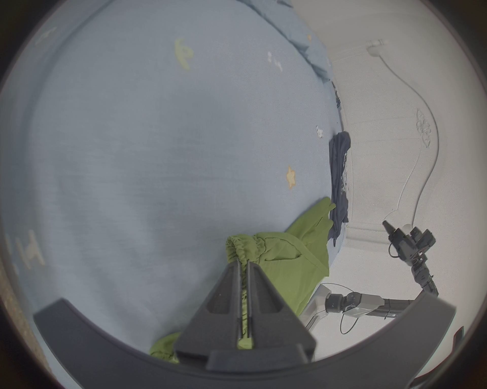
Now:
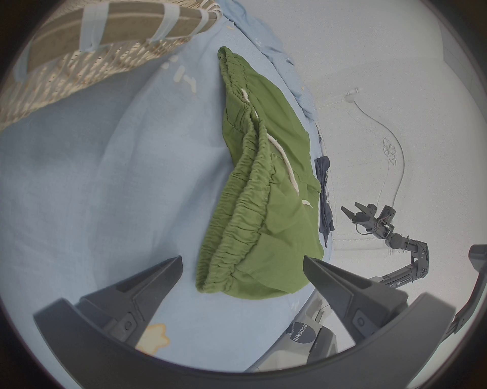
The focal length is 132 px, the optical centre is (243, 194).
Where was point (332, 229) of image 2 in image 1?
[346, 221]
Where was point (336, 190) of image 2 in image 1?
[356, 169]
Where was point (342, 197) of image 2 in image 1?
[363, 179]
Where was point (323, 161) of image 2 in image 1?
[341, 140]
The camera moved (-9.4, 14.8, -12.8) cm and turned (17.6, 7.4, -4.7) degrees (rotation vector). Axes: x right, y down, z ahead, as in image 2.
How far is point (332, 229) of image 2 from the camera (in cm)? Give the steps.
In image 1: (346, 221)
Lens distortion: too large to triangulate
Depth ≈ 69.9 cm
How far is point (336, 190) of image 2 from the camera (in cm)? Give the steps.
In image 1: (356, 169)
Lens distortion: too large to triangulate
Depth ≈ 87.0 cm
